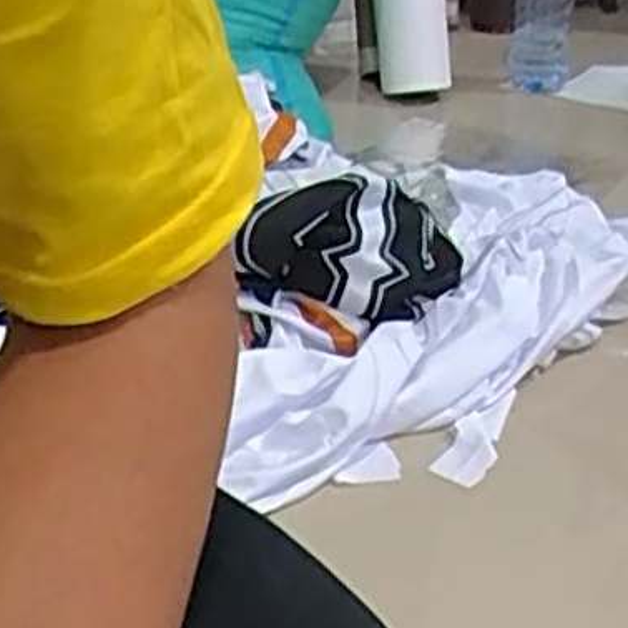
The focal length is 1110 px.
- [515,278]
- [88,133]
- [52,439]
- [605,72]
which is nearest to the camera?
[88,133]

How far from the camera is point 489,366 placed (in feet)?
2.691

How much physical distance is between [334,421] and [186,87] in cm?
41.9

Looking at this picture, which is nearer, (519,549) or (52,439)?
(52,439)

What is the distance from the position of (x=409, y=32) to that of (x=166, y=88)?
42.40 inches

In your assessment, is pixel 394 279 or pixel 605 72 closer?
pixel 394 279

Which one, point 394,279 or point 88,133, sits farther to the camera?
point 394,279

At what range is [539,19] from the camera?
1391 millimetres

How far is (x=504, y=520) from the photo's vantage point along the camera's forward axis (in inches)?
37.51

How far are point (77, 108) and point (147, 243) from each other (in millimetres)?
50

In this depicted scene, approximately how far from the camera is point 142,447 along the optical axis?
34.8 centimetres

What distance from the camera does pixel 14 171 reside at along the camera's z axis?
317mm

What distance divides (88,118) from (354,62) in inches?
48.87

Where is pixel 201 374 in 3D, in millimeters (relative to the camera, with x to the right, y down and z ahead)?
(-37, 20, 368)

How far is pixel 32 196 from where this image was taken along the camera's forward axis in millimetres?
322

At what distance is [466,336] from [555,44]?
0.690 m

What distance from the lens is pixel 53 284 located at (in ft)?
1.121

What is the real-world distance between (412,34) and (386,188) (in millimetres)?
616

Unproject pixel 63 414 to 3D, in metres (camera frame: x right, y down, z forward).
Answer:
(-0.077, 0.031, 0.346)

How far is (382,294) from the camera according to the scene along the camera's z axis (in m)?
0.816

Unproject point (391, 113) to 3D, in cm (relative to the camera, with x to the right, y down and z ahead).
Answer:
(10.0, -26.0, 144.6)

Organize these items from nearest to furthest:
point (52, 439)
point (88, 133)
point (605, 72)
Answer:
point (88, 133) < point (52, 439) < point (605, 72)

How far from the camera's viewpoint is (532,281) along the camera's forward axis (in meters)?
0.887
